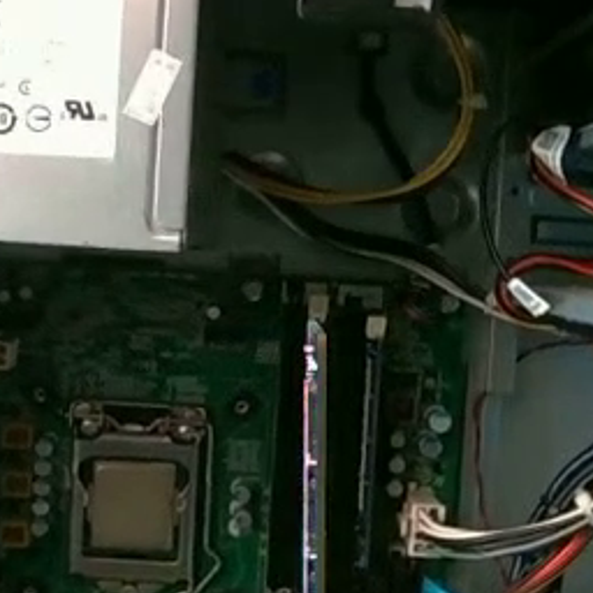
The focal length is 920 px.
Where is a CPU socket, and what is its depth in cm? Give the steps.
Pixel: (135, 455)
Edge pixels: (133, 582), (141, 403)
Apparent size = √((141 − 133)² + (582 − 403)²) = 179 px
Physical size ≈ 6.5 cm
Depth = focal length × physical size ÷ apparent size = 920 × 6.5 ÷ 179 = 33.4 cm
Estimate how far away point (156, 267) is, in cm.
34.1
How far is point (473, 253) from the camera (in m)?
0.348
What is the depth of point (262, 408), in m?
0.341
